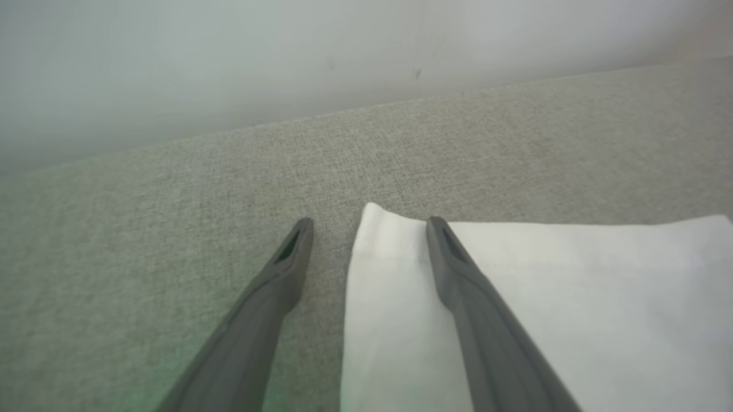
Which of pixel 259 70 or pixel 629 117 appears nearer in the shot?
pixel 629 117

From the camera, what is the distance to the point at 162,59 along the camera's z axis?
0.629 feet

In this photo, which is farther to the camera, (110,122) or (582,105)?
(110,122)

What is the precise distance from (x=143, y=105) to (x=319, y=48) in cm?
15.1

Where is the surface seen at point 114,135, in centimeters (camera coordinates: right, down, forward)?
(-21.8, -7.1, 22.4)

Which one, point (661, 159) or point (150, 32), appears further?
point (150, 32)

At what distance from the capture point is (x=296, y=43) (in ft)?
0.71

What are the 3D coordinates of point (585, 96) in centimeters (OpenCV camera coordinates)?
(13.4, -7.5, 16.5)

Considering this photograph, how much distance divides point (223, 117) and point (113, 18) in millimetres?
98

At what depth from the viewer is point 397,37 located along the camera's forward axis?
23.3cm

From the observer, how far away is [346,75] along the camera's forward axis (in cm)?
25.1

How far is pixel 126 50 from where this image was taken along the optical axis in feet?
0.58

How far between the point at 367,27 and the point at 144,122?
205 mm

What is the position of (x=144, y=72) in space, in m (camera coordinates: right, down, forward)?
(-0.166, -0.108, 0.194)

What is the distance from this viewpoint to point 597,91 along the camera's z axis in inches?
6.67

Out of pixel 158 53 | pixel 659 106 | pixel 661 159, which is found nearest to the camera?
pixel 661 159

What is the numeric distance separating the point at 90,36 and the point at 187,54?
2.21 inches

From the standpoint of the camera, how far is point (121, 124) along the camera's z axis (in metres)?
0.22

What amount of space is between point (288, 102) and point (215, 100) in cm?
6.3

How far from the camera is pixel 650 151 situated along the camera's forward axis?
14.2 cm

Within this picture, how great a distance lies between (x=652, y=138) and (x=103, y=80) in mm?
359

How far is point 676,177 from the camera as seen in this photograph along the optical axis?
13.3cm

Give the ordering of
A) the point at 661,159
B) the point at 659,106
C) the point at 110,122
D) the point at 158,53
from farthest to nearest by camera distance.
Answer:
the point at 110,122 > the point at 158,53 > the point at 659,106 > the point at 661,159
